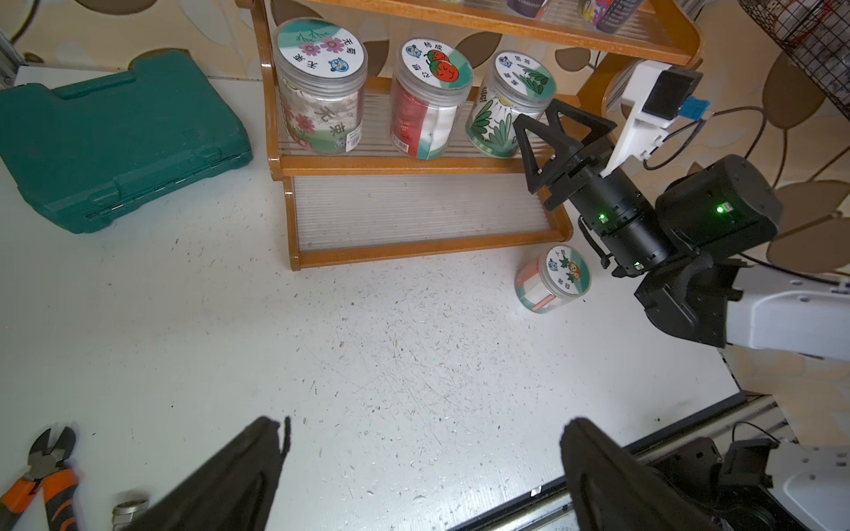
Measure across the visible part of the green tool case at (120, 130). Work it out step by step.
Physical span ≈ 18.1 cm
Edges: (108, 76), (138, 207)
Span in the image = √((138 - 108)² + (207 - 76)²) = 134 px
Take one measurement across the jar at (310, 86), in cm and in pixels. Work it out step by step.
Physical span ≈ 7.6 cm
Edges: (279, 86), (363, 86)
Span in the image = 363 - 279 = 84 px
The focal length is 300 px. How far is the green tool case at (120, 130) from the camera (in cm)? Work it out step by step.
Depth = focal length × physical span / span in the image = 300 × 18.1 / 134 = 40.5 cm
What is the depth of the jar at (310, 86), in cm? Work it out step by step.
Depth = focal length × physical span / span in the image = 300 × 7.6 / 84 = 27.1 cm
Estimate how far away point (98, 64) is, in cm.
48.6
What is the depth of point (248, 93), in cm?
52.6
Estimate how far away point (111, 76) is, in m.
0.41
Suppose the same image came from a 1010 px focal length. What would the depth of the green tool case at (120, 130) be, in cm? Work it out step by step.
Depth = focal length × physical span / span in the image = 1010 × 18.1 / 134 = 136.4 cm
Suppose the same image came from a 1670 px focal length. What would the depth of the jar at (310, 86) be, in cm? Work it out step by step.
Depth = focal length × physical span / span in the image = 1670 × 7.6 / 84 = 151.1 cm
